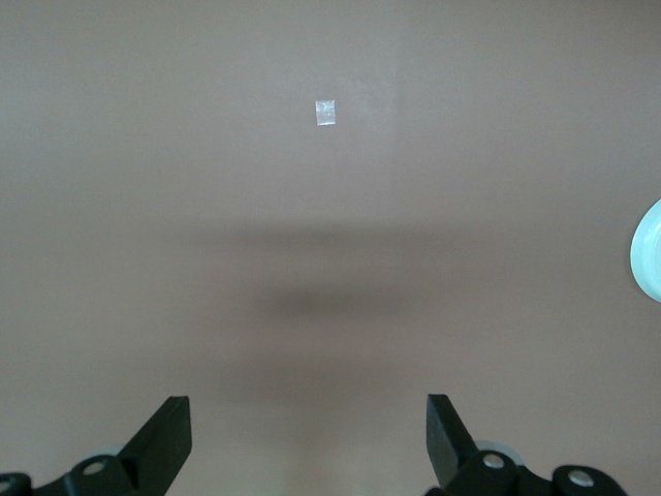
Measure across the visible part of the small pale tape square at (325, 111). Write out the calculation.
Actual size ~ 3.1 cm
Edges: (325, 101), (326, 125)
Size in pixels = sqrt((326 - 325)**2 + (125 - 101)**2) = 24 px
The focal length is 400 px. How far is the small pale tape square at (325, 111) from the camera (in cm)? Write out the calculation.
Distance = focal length * actual size / size in pixels = 400 * 3.1 / 24 = 51.7 cm
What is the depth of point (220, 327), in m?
0.585
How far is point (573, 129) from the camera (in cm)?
51.7
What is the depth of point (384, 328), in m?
0.583
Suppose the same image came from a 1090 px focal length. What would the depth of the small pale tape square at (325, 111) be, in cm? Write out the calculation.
Distance = focal length * actual size / size in pixels = 1090 * 3.1 / 24 = 140.8 cm
